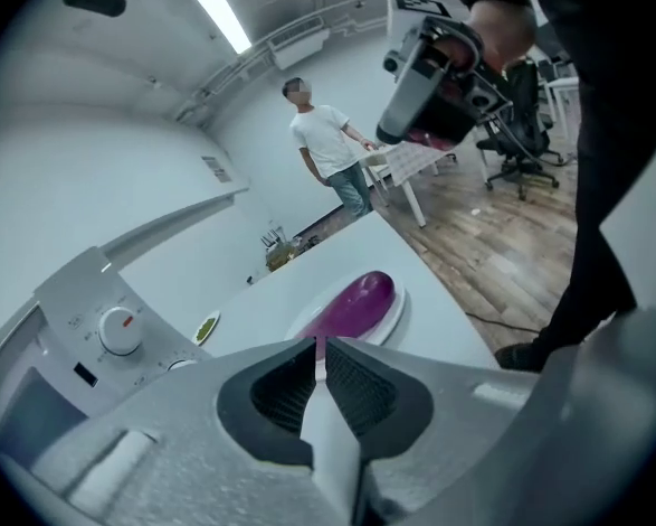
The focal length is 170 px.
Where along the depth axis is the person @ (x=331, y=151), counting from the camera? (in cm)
121.5cm
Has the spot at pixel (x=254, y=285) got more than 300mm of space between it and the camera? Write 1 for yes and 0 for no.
1
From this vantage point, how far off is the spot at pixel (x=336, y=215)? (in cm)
328.1cm
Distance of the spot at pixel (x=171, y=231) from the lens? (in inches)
48.0in
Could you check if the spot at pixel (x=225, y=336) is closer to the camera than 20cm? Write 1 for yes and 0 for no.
0
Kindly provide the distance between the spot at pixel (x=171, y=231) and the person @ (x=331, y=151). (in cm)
161.4cm
